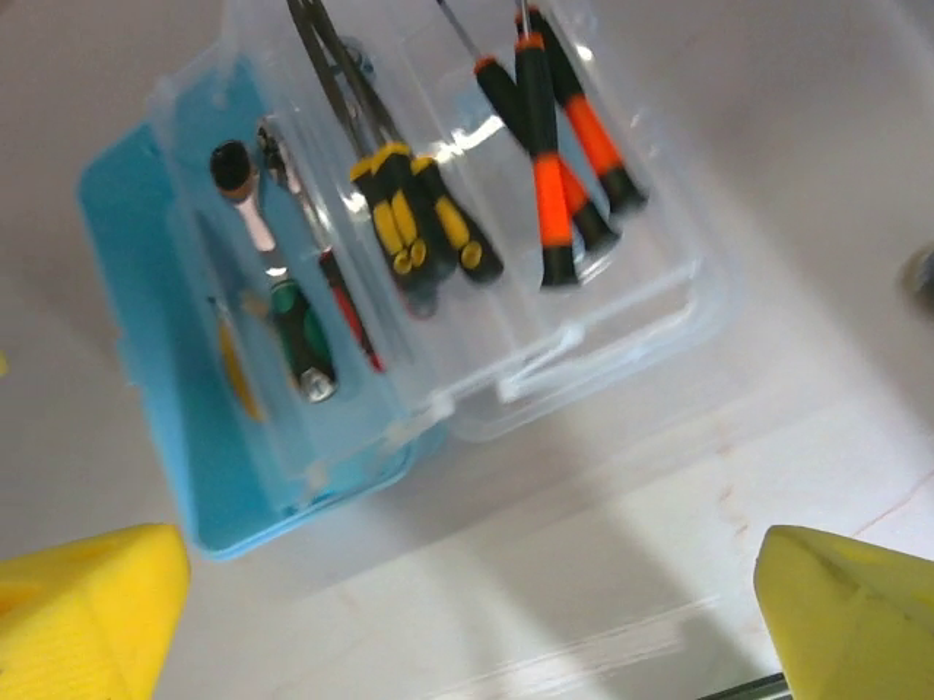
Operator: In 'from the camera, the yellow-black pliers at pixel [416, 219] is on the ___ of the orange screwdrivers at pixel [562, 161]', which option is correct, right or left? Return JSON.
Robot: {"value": "left"}
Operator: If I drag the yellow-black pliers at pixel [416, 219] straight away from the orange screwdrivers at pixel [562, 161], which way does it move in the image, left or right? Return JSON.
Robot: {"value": "left"}
